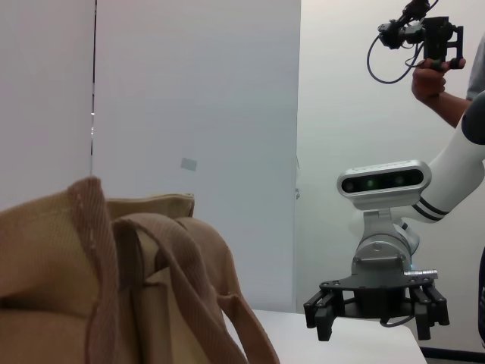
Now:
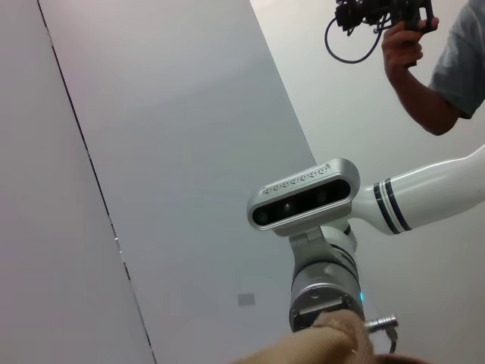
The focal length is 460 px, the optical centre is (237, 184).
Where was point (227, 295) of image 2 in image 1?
[174, 154]
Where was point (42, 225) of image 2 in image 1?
[30, 14]
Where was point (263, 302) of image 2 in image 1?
[202, 171]
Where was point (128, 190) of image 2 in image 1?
[121, 25]
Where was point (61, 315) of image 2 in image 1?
[19, 100]
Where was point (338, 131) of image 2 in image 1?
[343, 78]
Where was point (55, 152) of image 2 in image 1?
out of view
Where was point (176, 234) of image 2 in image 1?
[149, 83]
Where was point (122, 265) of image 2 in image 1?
[90, 92]
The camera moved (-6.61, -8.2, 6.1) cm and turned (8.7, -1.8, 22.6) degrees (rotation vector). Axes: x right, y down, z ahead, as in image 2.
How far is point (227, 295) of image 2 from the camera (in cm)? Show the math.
Same point in image 1: (174, 154)
Lens distortion: small
Corrected for the turn = (174, 154) rotated by (-8.7, 1.8, -22.6) degrees = (195, 246)
Shift in y = 246 − 295 = -49 px
Pixels from centre = 246 − 184 = 62 px
Depth = (focal length × move down − pixels from centre × move ahead) ÷ shift = (460 × (-8.2) − 62 × 6.1) ÷ (-49) = (-3772 − 378.2) ÷ (-49) = -4150.2 ÷ (-49) = 84.7 cm
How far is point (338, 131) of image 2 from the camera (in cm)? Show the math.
Same point in image 1: (343, 78)
Lens distortion: small
Corrected for the turn = (343, 78) rotated by (-8.7, 1.8, -22.6) degrees = (320, 113)
Shift in x = 320 − 338 = -18 px
Pixels from centre = 320 − 237 = 83 px
Depth = (focal length × move right − pixels from centre × move ahead) ÷ shift = (460 × (-6.61) − 83 × 6.1) ÷ (-18) = (-3040.6 − 506.3) ÷ (-18) = -3546.9 ÷ (-18) = 197.1 cm
